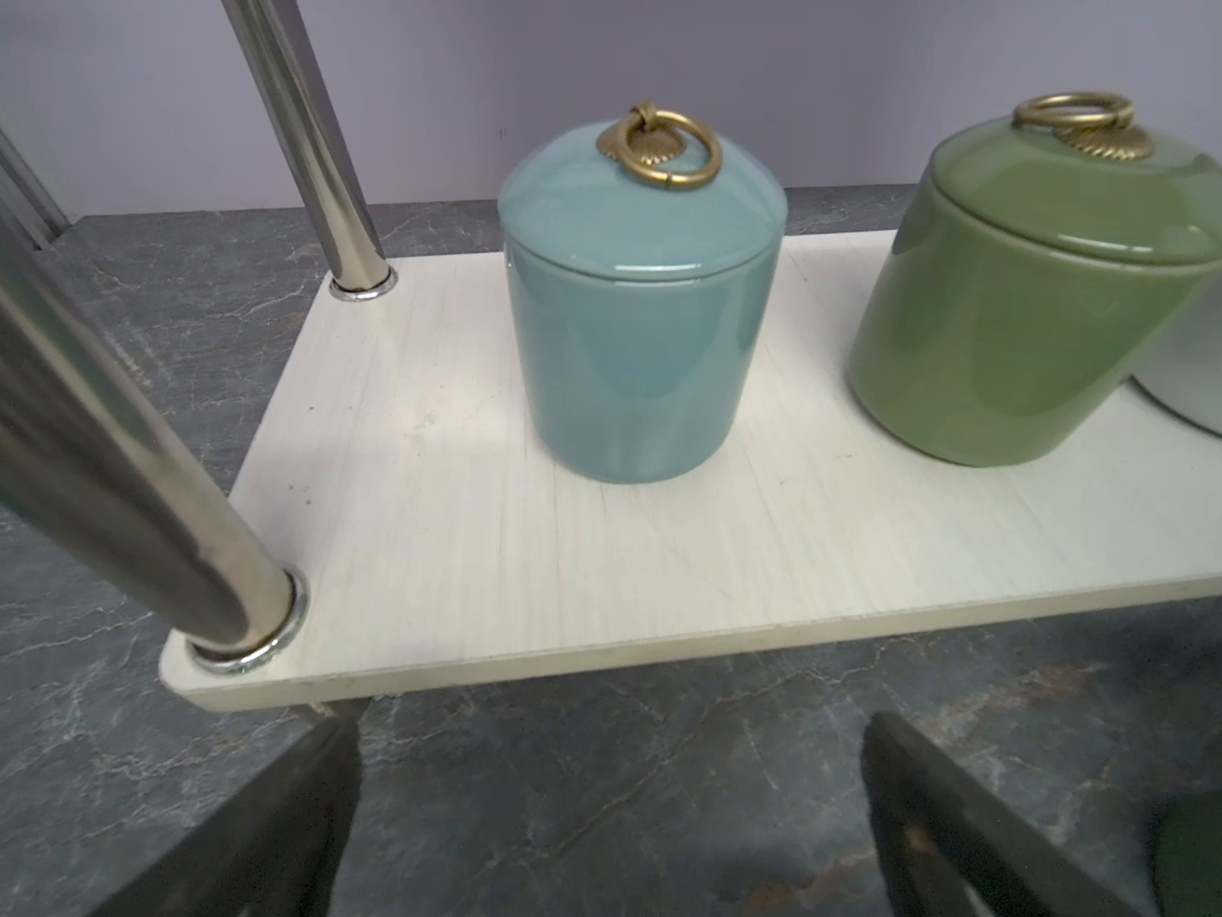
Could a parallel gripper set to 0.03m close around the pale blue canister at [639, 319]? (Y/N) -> N
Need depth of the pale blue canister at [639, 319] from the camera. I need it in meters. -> 0.122m
